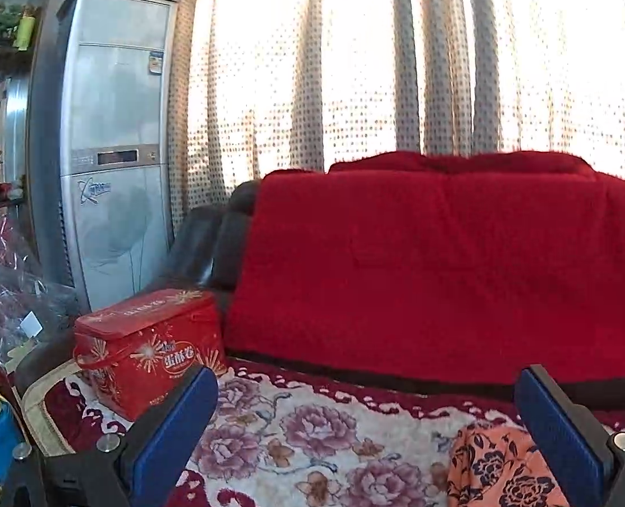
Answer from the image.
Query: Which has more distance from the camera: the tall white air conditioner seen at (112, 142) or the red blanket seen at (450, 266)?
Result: tall white air conditioner
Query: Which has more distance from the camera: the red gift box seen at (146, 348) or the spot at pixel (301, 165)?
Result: spot at pixel (301, 165)
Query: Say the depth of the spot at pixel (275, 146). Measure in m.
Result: 1.219
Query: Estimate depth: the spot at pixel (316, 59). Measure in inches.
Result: 42.3
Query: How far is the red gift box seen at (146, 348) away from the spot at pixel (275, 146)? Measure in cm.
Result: 83.9
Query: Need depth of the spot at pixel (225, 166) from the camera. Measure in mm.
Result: 1323
